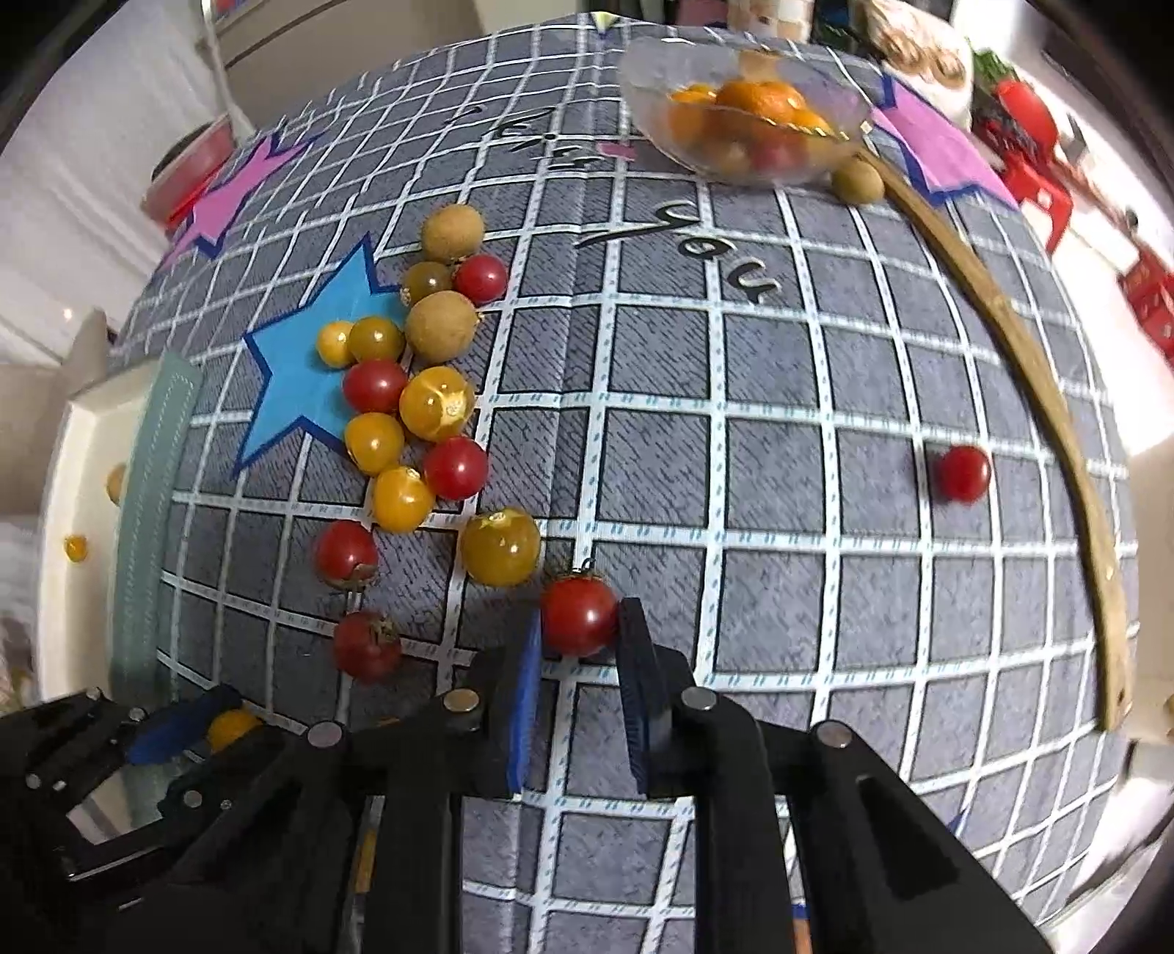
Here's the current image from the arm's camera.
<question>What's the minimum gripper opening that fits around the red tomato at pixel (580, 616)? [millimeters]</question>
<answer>20 mm</answer>
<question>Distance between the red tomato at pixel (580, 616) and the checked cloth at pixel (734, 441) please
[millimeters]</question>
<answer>74 mm</answer>
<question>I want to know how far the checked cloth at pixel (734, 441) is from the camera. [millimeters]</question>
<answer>139 mm</answer>
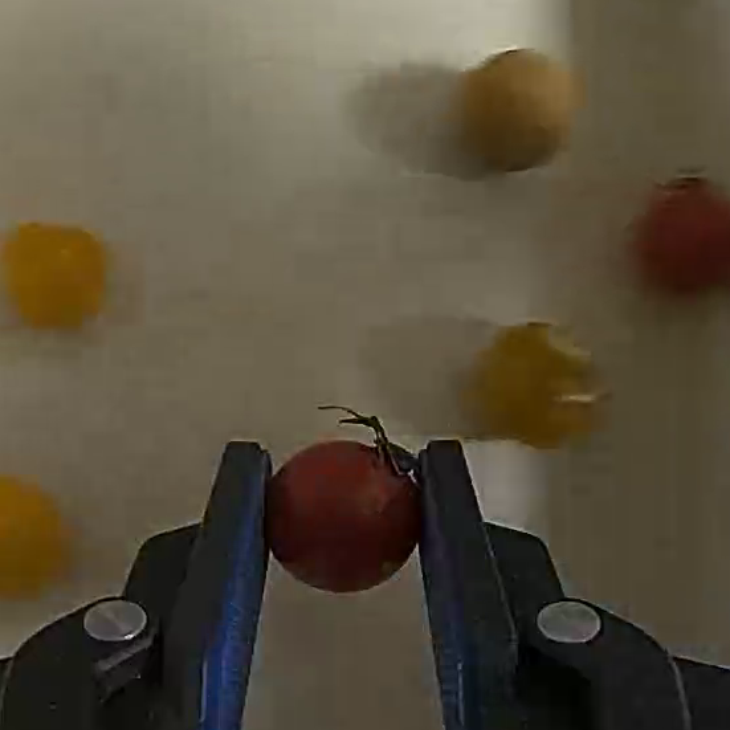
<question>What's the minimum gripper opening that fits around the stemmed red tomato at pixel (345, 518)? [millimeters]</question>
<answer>25 mm</answer>
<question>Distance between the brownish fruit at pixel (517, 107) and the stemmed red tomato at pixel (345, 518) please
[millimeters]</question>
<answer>88 mm</answer>
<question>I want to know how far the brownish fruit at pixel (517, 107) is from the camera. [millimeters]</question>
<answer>157 mm</answer>
